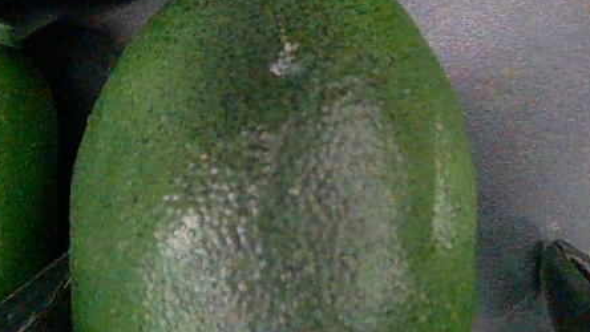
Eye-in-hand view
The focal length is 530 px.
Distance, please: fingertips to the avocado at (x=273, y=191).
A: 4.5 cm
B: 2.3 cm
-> A
